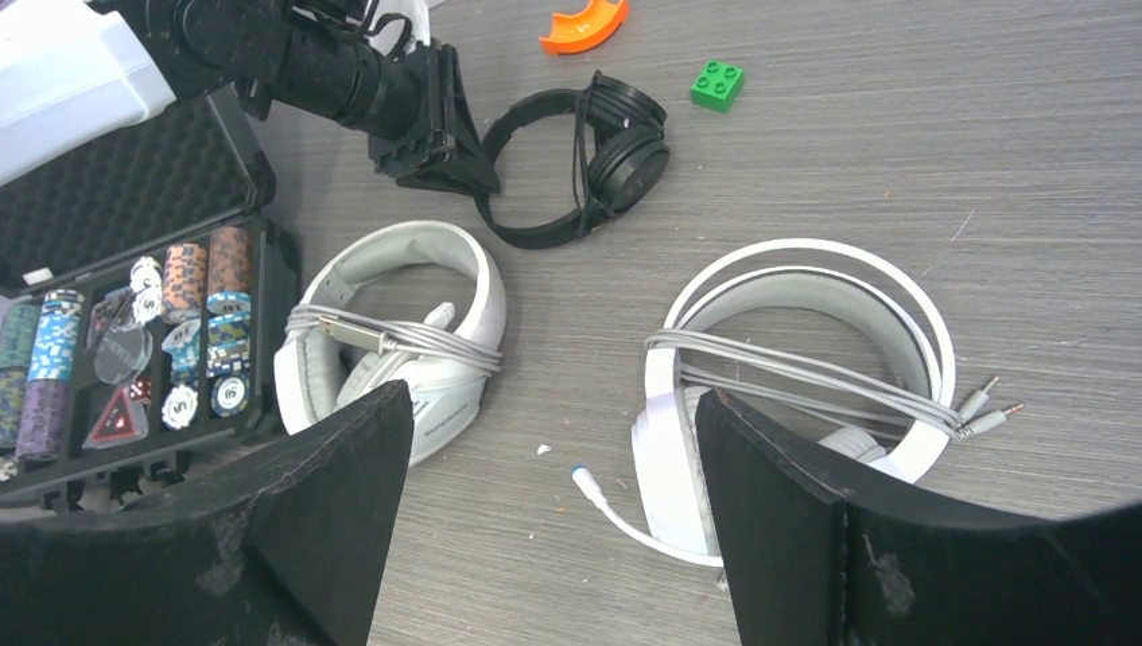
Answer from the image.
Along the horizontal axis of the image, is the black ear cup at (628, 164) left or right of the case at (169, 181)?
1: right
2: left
1
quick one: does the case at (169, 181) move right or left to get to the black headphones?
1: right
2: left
1
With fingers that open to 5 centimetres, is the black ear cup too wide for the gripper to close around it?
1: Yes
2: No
1
